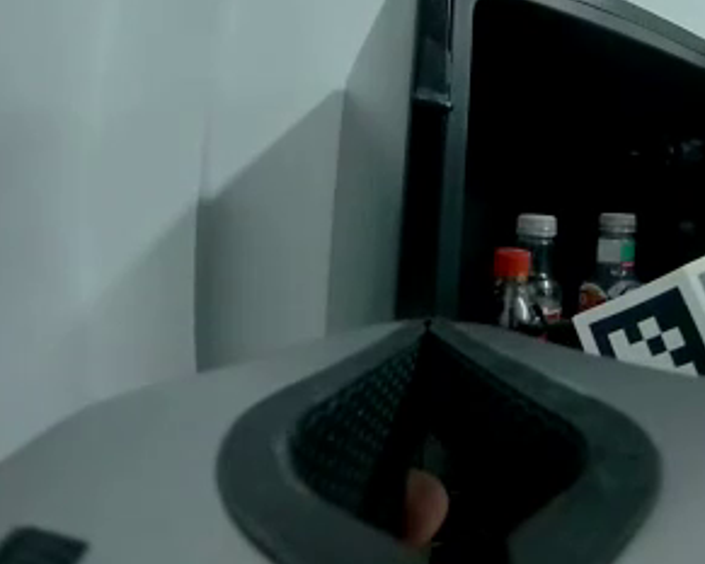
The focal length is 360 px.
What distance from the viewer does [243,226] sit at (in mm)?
520

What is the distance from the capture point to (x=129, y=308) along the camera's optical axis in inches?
17.95

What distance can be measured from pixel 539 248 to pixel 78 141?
0.541 metres

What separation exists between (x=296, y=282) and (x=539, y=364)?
0.484m

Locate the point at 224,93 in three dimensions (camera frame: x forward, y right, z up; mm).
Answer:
(461, -190, 250)

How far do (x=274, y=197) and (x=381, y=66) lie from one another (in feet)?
1.026

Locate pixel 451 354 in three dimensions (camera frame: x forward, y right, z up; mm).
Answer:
(100, 26, -20)

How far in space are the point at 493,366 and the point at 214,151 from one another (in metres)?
0.499

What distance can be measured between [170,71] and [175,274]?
0.819 ft

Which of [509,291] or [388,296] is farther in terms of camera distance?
[509,291]

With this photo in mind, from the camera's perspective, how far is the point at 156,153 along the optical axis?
412mm

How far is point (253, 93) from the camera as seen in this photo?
0.467m

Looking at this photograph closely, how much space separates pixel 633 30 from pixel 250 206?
0.495m

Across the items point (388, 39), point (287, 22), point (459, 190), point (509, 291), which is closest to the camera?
point (459, 190)

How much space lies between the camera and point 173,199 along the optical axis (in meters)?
0.431

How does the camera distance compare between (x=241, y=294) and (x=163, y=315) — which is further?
(x=241, y=294)

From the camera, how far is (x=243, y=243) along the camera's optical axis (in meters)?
0.527

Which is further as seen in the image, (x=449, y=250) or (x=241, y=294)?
(x=241, y=294)

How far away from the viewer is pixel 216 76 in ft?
1.482

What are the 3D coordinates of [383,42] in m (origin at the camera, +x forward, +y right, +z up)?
(0.231, 0.019, 0.176)

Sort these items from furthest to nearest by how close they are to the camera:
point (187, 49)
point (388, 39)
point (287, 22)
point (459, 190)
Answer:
point (287, 22), point (187, 49), point (388, 39), point (459, 190)

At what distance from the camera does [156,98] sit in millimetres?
393

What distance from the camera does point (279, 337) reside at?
0.569 metres
